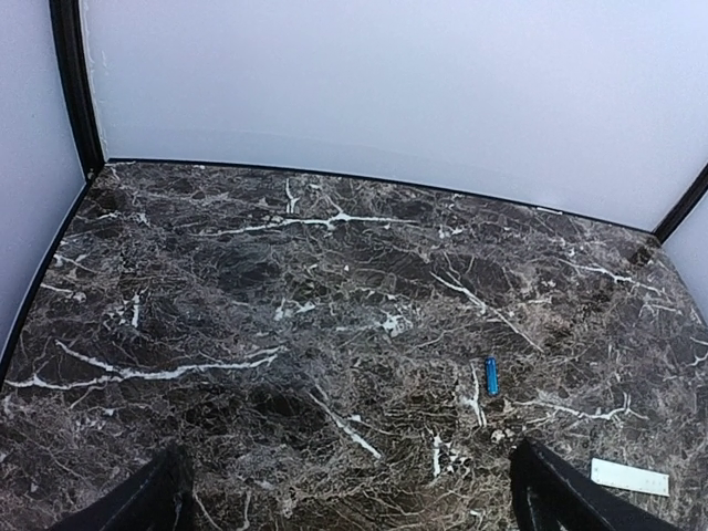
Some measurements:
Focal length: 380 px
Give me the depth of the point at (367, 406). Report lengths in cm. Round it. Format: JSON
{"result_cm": 33}
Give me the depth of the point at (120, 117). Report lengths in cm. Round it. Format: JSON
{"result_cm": 46}
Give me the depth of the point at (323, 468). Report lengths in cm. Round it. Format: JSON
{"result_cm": 29}
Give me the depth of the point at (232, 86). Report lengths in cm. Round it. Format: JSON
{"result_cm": 45}
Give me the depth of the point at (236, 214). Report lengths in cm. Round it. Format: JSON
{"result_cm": 45}
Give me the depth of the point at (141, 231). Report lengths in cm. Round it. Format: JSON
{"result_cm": 41}
